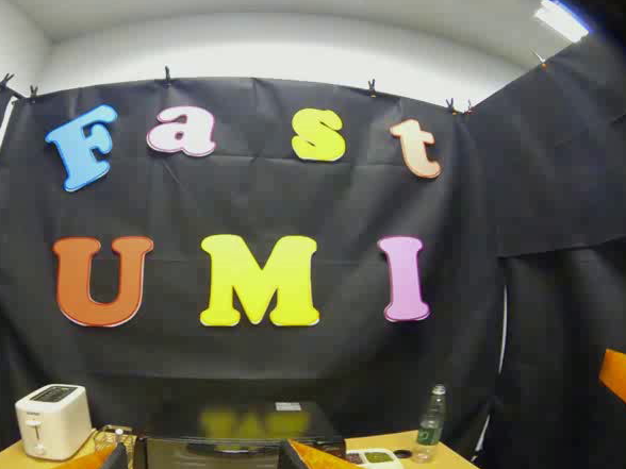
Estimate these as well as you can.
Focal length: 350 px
Roughly how far is point (391, 308) from point (249, 106) in the actual scene?
87.0cm.
Roughly how far is point (196, 122) from point (334, 149) in the actual scene?
46.6cm.
Roughly how far is point (459, 233) from point (316, 224) in the actual scene?
49.3cm.
For this photo, is point (391, 308) or point (334, 149) closer to the camera?
Point (391, 308).
